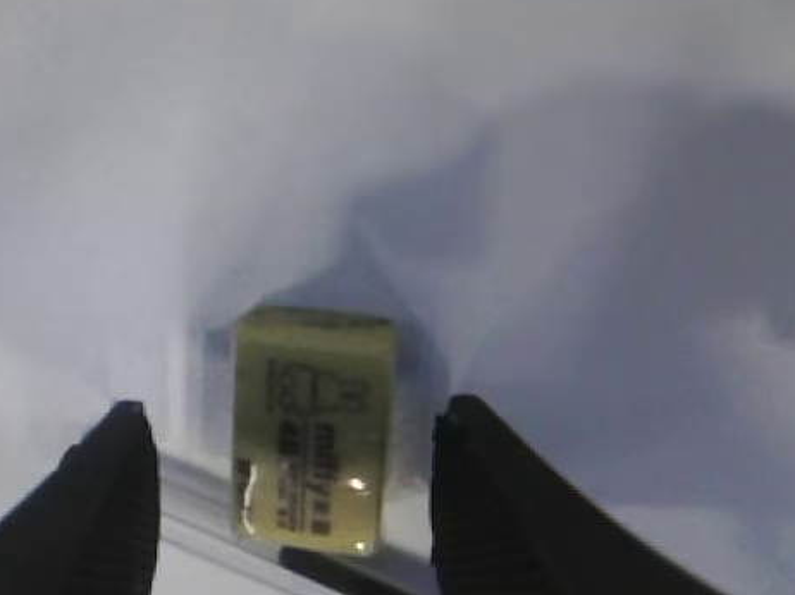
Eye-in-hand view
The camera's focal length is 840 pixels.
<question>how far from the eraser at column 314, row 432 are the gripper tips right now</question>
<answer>roughly 6 millimetres</answer>
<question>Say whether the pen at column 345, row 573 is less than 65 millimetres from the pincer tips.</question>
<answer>yes</answer>
